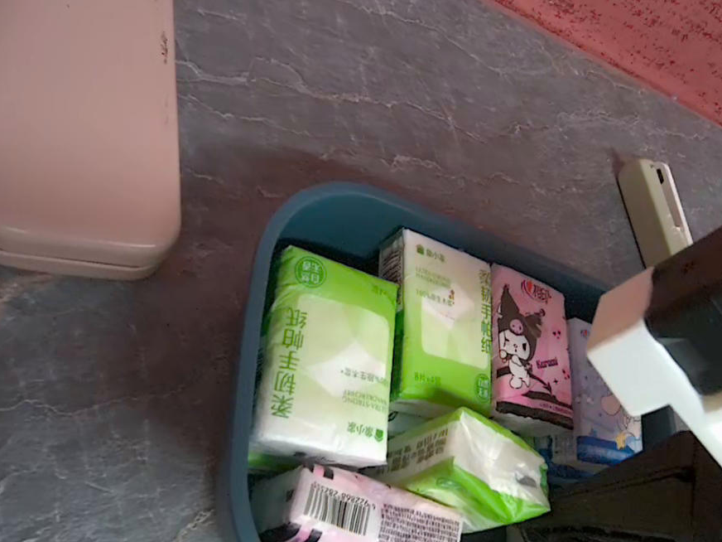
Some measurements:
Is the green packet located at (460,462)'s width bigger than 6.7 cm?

no

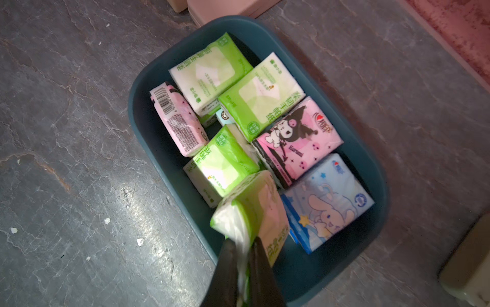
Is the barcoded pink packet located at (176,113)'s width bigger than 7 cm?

no

